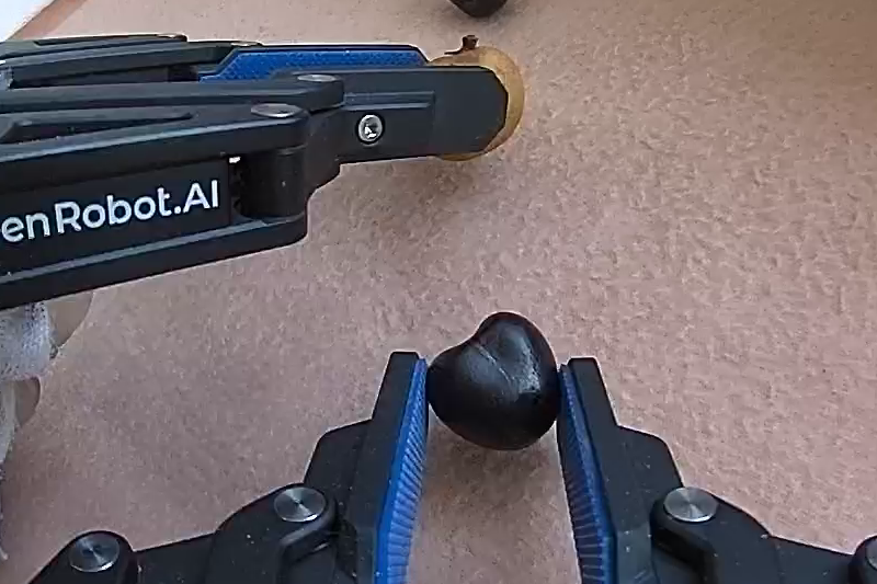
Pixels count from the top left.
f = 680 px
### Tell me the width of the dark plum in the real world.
2.4 cm

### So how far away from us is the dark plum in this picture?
11.7 cm

